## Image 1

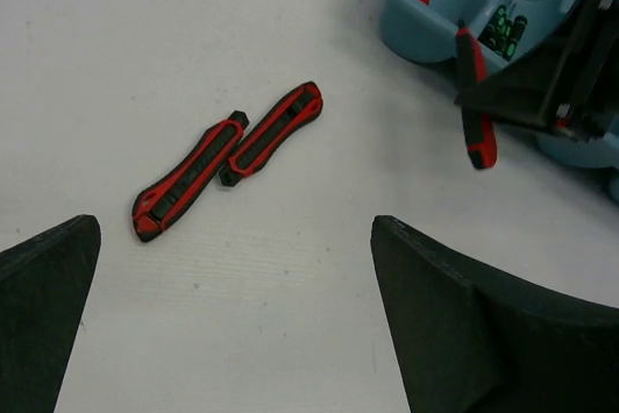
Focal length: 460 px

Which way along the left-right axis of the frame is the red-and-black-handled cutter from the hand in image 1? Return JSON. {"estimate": "left"}
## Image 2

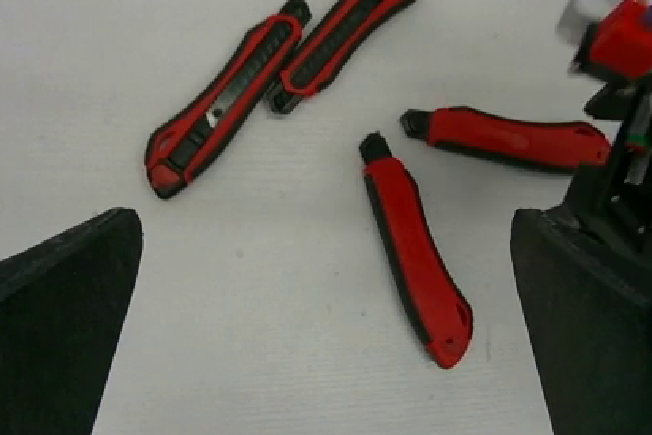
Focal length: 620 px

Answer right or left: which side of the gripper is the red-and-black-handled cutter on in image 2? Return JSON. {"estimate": "left"}
